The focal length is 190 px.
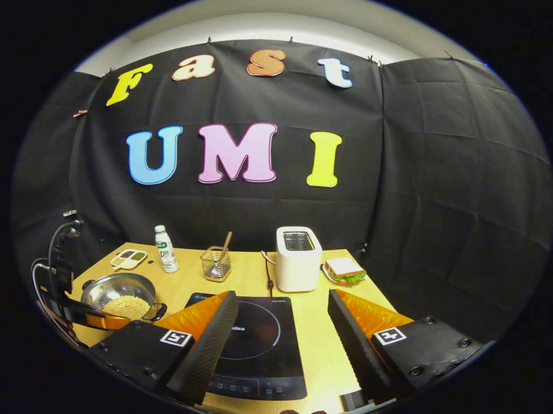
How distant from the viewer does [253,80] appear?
77.2 cm

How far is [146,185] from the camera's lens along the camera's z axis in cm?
81.5

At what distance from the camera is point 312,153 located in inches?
36.03

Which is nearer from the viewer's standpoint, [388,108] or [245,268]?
[245,268]

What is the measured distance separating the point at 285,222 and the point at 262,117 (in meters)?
0.639

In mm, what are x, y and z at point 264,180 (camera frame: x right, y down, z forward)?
(-60, -150, 919)

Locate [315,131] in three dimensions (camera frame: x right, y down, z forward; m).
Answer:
(0.206, -0.457, 0.886)

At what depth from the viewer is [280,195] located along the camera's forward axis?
0.944 m

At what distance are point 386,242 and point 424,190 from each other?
0.430m

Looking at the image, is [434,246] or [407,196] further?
[407,196]

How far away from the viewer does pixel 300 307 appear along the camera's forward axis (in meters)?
0.461

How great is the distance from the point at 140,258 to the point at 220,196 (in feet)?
1.778

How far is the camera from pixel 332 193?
98.1cm

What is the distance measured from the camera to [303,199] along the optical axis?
965mm

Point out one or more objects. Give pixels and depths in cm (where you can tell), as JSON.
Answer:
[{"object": "pot", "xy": [118, 291]}, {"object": "toaster", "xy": [298, 259], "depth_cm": 49.5}, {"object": "cooktop", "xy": [258, 345], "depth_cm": 29.3}, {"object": "sandwich", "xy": [344, 269], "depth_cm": 57.1}]

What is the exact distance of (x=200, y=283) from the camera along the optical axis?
57.8cm

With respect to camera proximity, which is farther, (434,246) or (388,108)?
(388,108)

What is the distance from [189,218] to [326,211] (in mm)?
756
